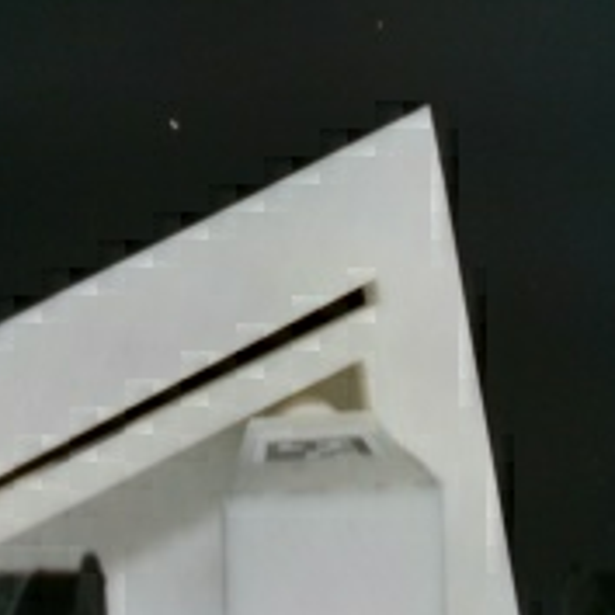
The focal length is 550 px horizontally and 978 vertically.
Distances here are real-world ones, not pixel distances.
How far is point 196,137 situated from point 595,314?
122mm

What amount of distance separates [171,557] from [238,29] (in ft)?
0.293

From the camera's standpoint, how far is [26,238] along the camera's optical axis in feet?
0.524

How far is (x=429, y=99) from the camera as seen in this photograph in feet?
0.536

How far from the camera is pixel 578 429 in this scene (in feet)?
0.541

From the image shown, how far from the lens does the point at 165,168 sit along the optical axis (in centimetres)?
16.1

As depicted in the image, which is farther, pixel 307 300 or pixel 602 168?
pixel 602 168

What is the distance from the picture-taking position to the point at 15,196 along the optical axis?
16.0cm

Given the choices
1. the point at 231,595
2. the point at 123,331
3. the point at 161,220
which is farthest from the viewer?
the point at 161,220

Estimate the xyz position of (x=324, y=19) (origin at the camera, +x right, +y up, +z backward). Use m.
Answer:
(0.005, 0.048, -0.163)

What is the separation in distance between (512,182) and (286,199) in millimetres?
73

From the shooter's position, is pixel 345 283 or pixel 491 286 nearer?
pixel 345 283

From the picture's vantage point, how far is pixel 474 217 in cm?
16.4

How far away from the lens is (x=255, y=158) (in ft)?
0.531

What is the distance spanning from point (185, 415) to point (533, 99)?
0.113 meters

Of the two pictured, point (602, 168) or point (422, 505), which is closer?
point (422, 505)

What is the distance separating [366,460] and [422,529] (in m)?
0.019

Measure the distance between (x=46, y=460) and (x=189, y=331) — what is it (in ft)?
0.130

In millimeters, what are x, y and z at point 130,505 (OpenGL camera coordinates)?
(-52, -32, -159)

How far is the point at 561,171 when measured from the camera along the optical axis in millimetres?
165

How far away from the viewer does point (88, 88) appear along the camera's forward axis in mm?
161

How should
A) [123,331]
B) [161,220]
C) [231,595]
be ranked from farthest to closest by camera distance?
[161,220], [123,331], [231,595]

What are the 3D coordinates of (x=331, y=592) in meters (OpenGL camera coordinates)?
(0.003, -0.021, -0.072)
